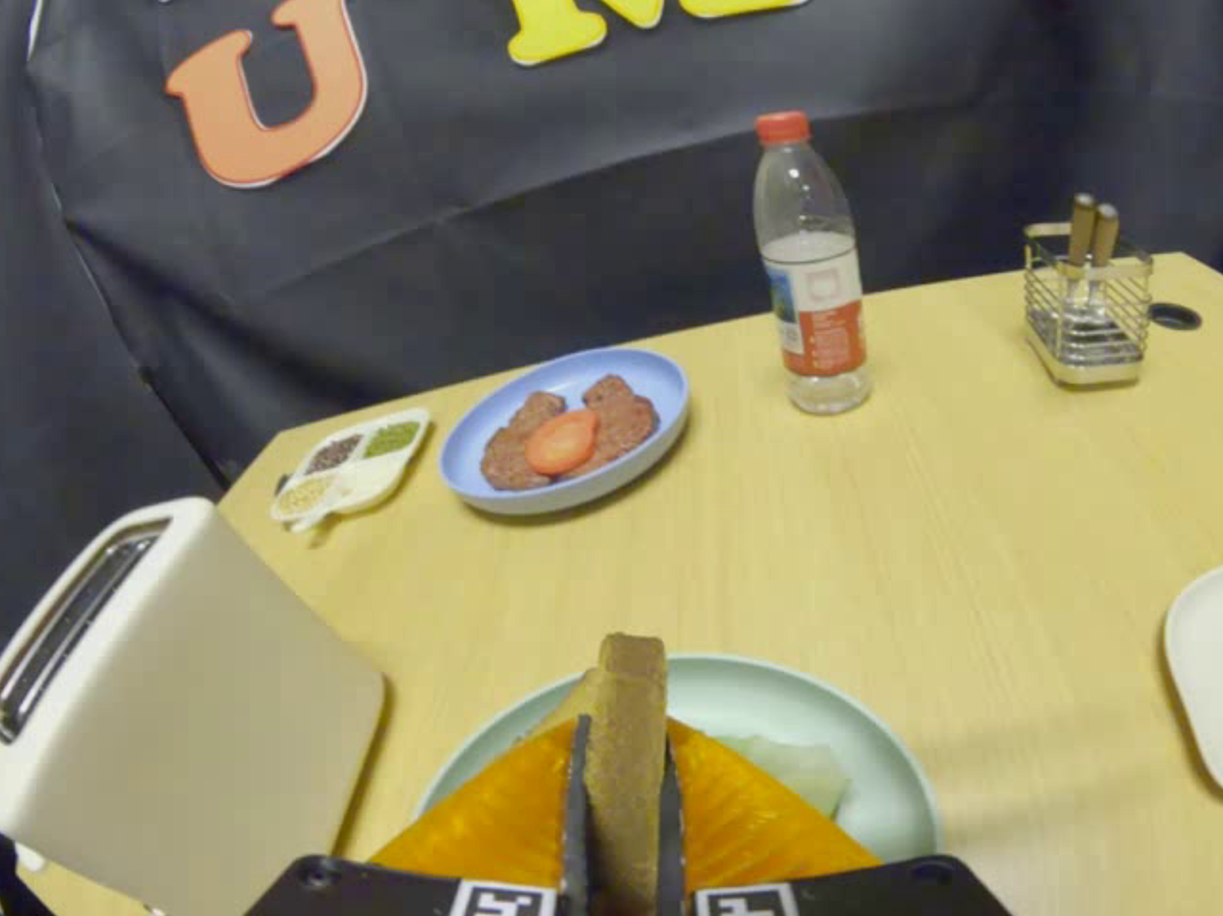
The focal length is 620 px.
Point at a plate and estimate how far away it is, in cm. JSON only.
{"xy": [655, 378], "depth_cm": 52.1}
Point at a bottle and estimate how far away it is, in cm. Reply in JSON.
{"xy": [798, 197], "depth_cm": 34.0}
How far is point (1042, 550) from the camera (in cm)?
26.8
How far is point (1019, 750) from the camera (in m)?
0.183
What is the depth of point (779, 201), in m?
0.346
